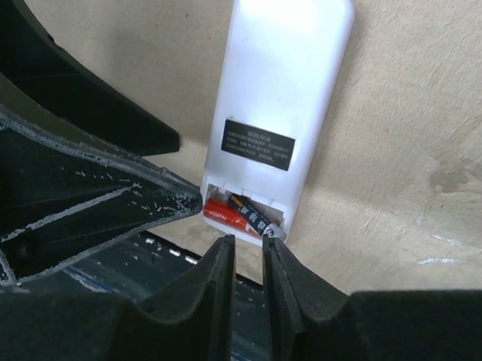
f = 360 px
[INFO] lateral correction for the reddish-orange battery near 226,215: Left 1.4 centimeters
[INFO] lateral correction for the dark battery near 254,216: Right 0.2 centimeters
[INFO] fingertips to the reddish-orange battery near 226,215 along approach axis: 4.1 centimeters
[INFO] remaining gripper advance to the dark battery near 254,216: 3.3 centimeters
